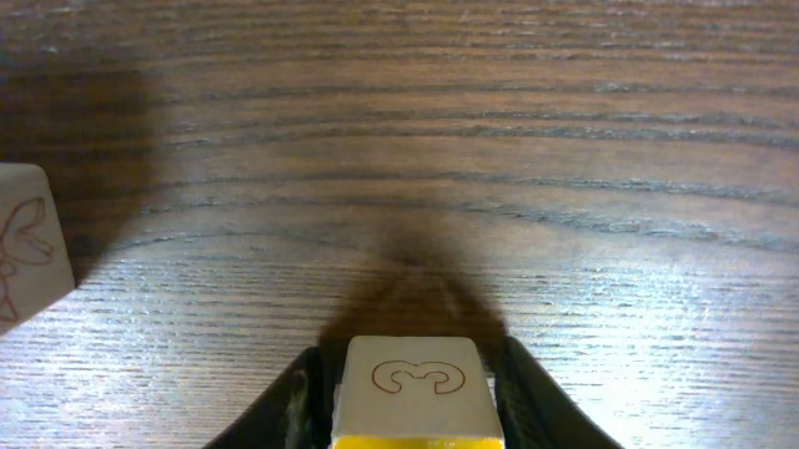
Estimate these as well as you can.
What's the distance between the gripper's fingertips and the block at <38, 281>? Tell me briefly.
0.079 m in a straight line.

